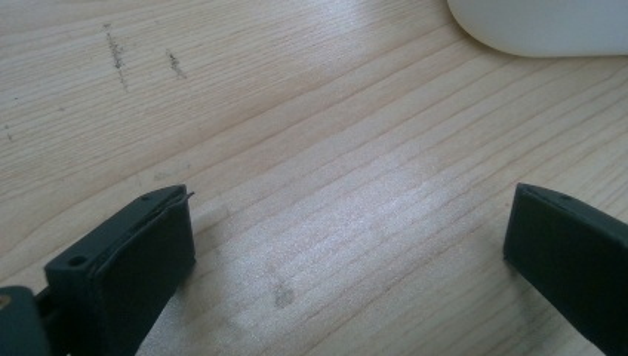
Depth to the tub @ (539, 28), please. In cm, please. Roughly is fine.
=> 14 centimetres.
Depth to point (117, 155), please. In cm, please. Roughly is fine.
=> 11 centimetres.
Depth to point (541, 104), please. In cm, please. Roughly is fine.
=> 12 centimetres.
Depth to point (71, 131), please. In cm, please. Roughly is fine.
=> 12 centimetres.
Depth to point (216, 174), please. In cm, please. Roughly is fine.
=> 11 centimetres.
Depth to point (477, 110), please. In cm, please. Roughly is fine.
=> 12 centimetres.
